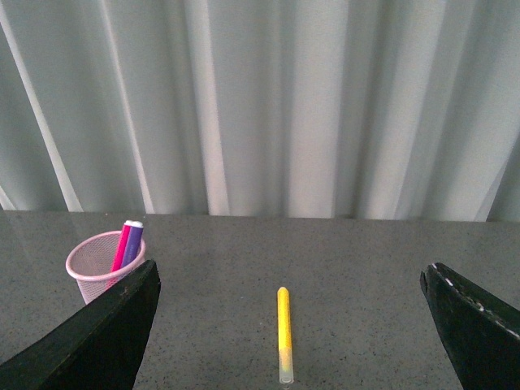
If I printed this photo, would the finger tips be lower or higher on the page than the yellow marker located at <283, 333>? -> higher
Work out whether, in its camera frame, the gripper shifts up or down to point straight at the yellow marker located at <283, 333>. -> down
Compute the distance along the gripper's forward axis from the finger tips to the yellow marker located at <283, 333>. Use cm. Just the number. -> 18.1
